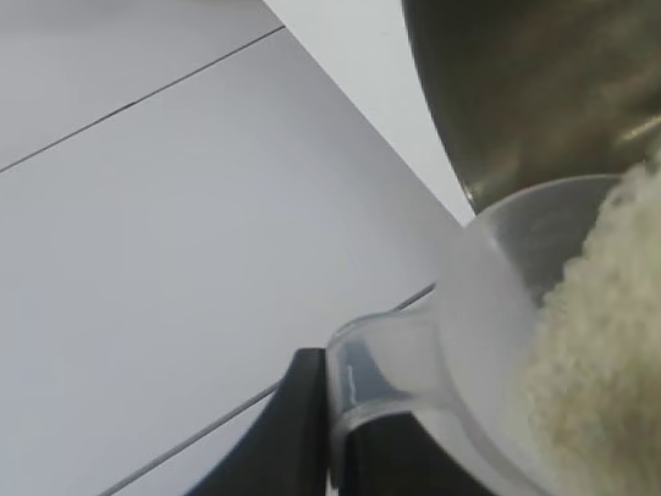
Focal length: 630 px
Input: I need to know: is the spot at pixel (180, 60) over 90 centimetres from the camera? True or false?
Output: false
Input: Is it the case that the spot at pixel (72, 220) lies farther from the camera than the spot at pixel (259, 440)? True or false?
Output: true
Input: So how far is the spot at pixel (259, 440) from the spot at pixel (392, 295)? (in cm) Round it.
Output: Best guess: 45 centimetres.
